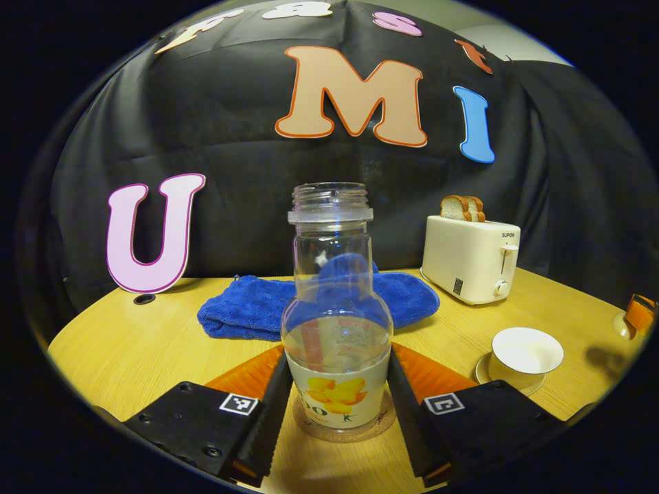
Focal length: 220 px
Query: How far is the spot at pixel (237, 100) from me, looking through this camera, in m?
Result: It's 0.340 m away.
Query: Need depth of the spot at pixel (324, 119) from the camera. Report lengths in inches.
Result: Approximately 15.3 in.
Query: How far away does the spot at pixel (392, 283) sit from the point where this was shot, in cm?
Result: Looks like 31.9 cm.
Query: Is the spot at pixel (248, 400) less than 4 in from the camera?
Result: Yes.
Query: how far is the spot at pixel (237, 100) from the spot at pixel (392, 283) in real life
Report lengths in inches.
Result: About 20.2 in, straight-line.
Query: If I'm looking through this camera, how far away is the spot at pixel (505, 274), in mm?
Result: 291 mm from the camera.
